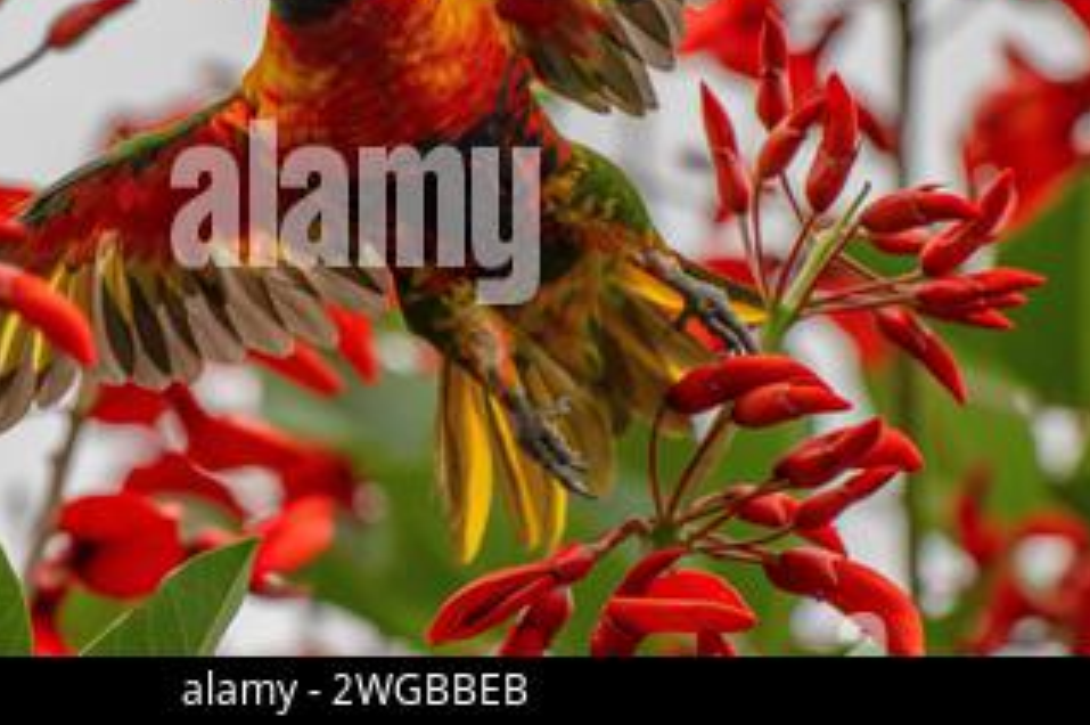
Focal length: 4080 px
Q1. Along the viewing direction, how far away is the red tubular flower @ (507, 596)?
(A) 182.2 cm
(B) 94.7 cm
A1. (B)

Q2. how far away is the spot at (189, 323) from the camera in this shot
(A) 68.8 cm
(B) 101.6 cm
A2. (B)

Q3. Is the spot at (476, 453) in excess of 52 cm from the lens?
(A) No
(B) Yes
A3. (B)

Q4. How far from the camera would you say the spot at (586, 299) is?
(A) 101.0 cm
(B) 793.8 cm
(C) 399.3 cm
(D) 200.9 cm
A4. (A)

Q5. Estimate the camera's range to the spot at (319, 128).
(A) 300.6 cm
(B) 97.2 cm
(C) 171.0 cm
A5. (B)

